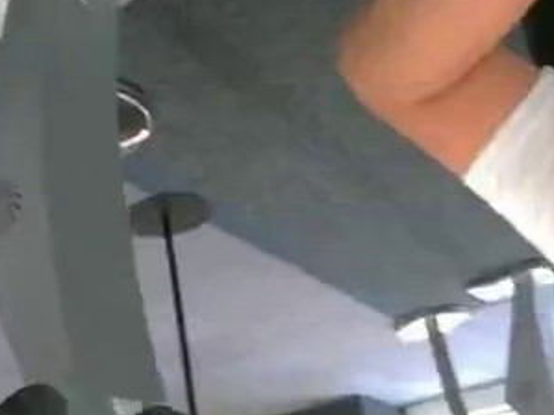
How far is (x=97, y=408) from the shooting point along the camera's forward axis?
104.3cm

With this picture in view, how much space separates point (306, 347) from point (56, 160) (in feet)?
10.085

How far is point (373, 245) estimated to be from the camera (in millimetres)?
3063

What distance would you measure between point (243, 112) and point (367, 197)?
0.739 meters

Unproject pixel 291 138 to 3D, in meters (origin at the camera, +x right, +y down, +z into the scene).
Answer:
(0.030, -0.187, 2.242)

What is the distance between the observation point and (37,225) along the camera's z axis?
45.55 inches

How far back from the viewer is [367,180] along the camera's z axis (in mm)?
2571

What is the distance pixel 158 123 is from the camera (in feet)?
6.669

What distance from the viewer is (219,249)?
2830 mm

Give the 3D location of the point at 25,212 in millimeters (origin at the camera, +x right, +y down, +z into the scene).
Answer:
(-383, 6, 1177)

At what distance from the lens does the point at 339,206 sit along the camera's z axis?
8.909ft

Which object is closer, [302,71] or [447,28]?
[447,28]

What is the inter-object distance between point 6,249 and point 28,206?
7.6 centimetres

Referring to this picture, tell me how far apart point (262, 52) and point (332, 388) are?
3619mm

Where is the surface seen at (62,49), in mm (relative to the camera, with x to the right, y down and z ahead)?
(-361, -266, 1320)

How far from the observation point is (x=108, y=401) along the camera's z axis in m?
1.070

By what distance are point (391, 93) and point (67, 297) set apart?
65.3cm

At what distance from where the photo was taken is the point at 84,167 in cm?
126.9

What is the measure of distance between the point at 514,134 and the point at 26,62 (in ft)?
2.900
